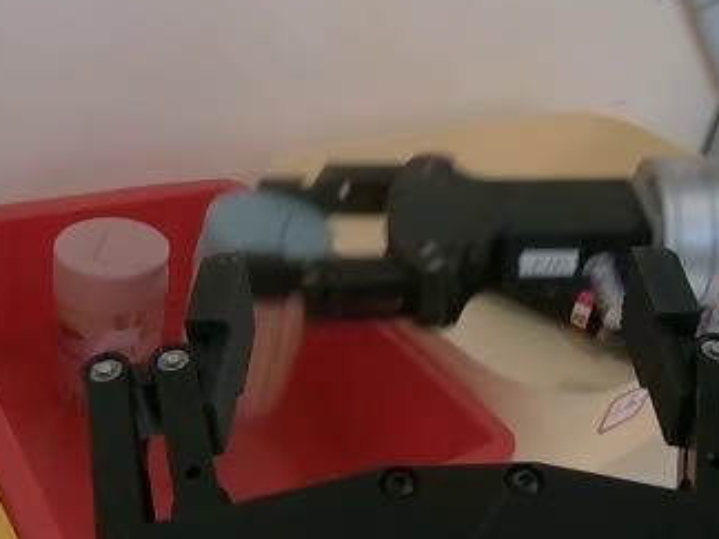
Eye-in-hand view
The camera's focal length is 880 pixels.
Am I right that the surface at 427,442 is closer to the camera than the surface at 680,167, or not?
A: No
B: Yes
A
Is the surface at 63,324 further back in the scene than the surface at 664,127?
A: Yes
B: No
B
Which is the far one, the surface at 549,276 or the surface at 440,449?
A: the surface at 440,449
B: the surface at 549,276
A
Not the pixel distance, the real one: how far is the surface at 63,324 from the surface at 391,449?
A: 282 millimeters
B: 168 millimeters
B
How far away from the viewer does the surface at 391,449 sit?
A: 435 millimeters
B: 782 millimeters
A
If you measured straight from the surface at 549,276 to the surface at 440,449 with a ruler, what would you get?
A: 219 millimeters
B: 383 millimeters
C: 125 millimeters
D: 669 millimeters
C
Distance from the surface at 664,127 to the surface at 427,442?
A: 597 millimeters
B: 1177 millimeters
A
